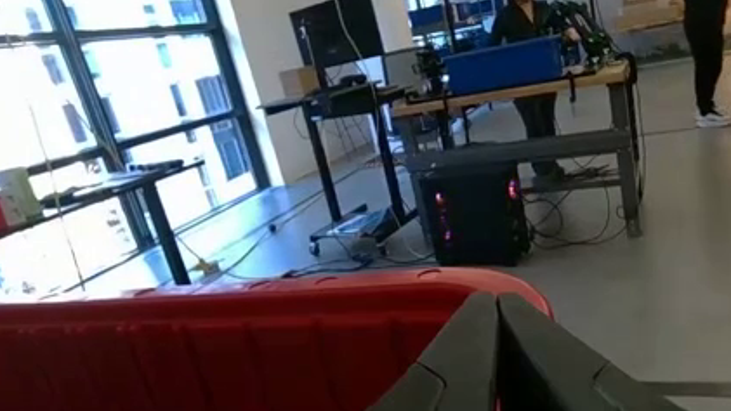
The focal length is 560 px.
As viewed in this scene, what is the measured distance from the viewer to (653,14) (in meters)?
4.712

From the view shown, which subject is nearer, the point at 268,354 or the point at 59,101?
the point at 268,354

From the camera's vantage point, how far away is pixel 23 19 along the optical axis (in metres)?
3.973

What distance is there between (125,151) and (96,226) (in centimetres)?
68.9

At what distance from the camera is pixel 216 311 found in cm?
33.9

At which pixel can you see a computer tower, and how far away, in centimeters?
(480, 215), 292.1 centimeters

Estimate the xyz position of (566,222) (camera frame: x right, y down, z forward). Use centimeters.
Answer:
(115.3, 9.9, 307.1)

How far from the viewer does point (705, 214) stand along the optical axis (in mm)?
2704

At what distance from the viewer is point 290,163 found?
5043 mm

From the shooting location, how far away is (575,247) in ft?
8.961

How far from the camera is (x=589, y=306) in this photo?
2.146m

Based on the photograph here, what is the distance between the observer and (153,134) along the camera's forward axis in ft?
14.828

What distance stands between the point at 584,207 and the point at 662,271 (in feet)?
3.350

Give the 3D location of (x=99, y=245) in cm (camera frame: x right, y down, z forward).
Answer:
(-170.9, 26.6, 392.7)

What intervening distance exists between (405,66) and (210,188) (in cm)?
235.3

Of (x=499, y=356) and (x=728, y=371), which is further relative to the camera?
(x=728, y=371)

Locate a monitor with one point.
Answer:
[335, 28]

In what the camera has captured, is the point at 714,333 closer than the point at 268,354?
No

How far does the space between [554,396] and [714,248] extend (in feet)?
8.986
